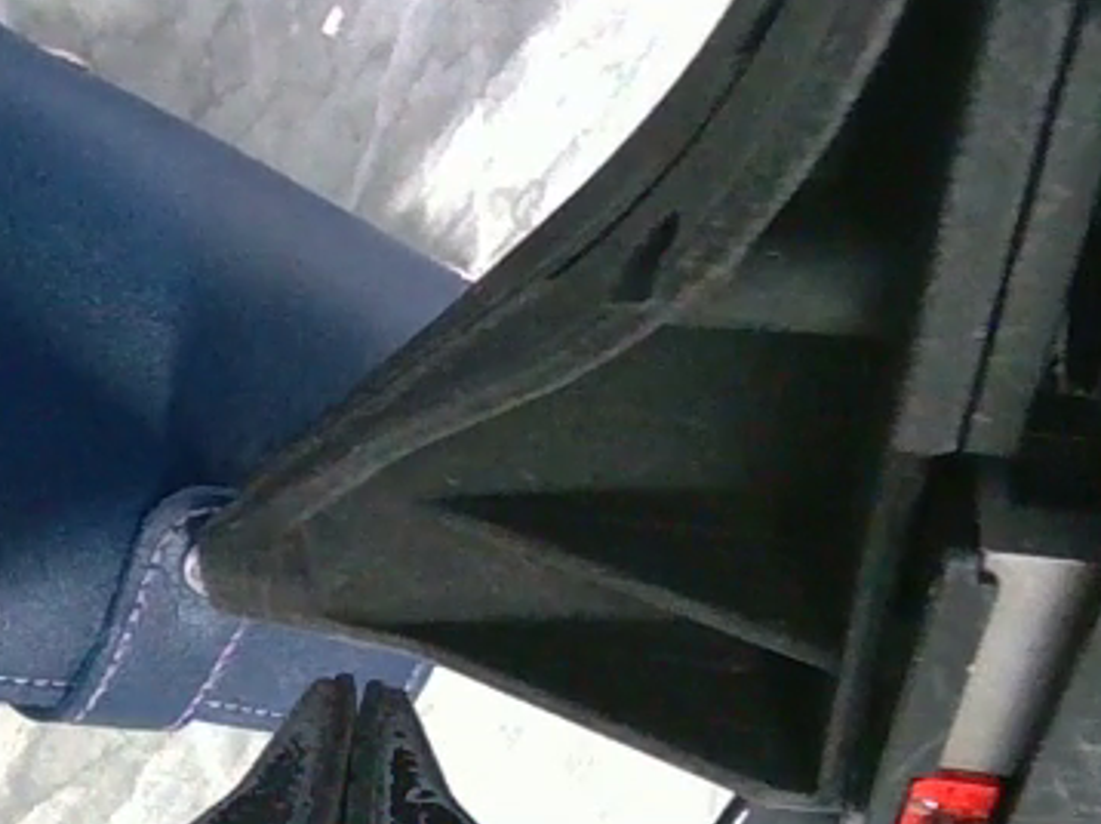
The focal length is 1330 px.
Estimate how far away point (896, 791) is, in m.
0.125
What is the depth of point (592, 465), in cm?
13.7
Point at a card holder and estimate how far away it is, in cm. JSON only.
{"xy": [90, 312], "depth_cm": 15.2}
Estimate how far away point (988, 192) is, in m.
0.093
